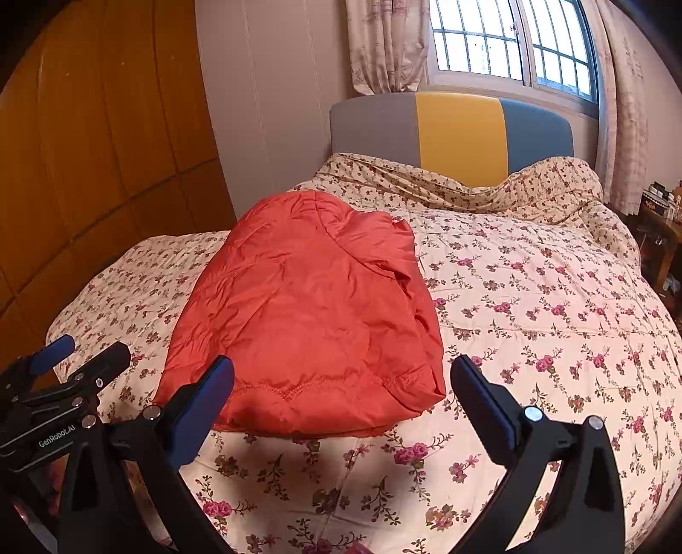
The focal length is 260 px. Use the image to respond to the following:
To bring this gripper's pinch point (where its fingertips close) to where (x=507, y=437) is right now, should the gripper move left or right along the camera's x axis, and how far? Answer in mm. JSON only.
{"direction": "right", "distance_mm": 48}

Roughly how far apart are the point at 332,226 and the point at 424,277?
0.635 ft

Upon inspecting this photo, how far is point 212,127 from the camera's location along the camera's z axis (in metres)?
1.445

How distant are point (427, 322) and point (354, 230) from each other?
0.423 ft

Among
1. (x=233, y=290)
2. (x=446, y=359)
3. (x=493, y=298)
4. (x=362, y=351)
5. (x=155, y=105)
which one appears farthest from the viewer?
(x=155, y=105)

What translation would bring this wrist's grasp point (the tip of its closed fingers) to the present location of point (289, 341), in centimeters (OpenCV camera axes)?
(-4.0, 0.6, 6.3)

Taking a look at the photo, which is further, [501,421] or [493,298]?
[493,298]

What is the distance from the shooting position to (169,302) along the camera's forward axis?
430 mm

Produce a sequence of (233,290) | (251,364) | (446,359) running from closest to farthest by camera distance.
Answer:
1. (251,364)
2. (233,290)
3. (446,359)

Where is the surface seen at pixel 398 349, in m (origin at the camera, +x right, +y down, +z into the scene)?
(0.046, 0.052, 0.203)

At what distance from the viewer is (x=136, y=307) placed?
44.0 centimetres

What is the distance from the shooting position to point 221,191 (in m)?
1.685

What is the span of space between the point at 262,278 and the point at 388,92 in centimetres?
121.7

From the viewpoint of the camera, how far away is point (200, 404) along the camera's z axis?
7.5 centimetres

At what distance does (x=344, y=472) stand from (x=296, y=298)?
0.161m

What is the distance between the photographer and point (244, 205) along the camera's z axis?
180.7 cm

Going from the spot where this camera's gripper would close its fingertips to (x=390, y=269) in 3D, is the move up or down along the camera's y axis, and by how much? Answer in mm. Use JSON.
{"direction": "up", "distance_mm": 51}

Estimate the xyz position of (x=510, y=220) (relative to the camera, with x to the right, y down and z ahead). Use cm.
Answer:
(51.8, -19.7, 66.5)

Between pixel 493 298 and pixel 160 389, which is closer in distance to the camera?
pixel 160 389

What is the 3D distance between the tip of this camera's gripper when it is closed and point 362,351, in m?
0.081

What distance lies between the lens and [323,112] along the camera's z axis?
123.6 centimetres

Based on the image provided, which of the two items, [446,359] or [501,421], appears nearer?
[501,421]

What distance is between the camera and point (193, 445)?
0.211 ft

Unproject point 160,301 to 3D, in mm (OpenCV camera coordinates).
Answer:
(-370, 33, 440)

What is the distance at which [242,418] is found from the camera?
0.574 ft

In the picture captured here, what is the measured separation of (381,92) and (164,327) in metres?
1.284

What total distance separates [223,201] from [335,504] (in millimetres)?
1943
